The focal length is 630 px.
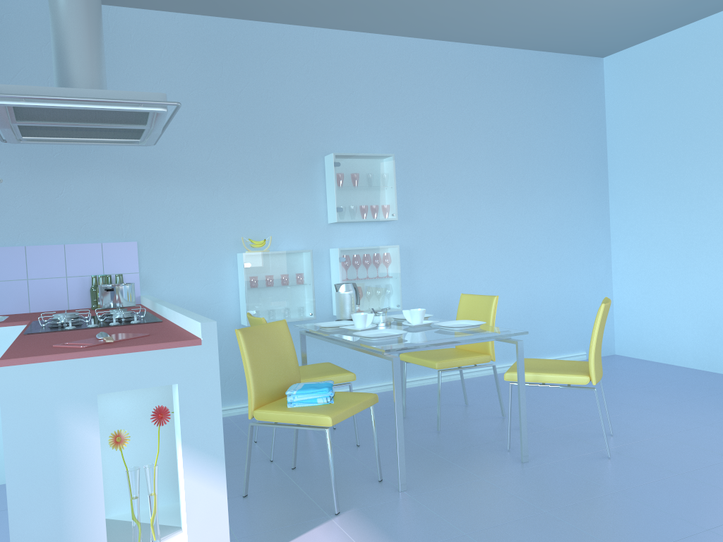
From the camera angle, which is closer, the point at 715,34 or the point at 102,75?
the point at 102,75

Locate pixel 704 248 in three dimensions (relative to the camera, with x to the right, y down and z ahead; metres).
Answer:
(2.44, -0.16, 4.45)

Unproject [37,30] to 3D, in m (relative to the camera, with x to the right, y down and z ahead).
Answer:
(-1.81, -1.34, 3.49)

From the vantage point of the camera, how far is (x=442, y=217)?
181 inches

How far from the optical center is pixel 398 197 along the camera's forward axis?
4.45 meters

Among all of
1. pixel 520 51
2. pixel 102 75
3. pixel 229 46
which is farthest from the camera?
pixel 520 51

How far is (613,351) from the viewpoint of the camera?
5313 millimetres

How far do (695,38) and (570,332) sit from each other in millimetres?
2356

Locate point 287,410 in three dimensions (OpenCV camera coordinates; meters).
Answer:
(-0.29, 0.55, 2.49)

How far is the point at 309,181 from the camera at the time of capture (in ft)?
13.7

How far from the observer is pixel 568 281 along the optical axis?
16.7ft

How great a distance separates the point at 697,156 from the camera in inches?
176

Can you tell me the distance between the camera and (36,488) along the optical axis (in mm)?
1750

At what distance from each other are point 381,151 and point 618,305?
2471mm

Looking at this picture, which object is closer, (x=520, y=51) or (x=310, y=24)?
(x=310, y=24)

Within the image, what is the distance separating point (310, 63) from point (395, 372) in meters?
2.46

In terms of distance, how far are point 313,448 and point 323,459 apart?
7.2 inches

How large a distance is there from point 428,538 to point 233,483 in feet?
3.30

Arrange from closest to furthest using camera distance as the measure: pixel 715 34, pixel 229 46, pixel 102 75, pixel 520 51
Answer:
pixel 102 75 < pixel 229 46 < pixel 715 34 < pixel 520 51

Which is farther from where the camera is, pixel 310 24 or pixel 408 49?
pixel 408 49

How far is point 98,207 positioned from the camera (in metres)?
3.63

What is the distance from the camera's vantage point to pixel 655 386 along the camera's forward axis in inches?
162

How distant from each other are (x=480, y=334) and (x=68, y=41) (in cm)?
214
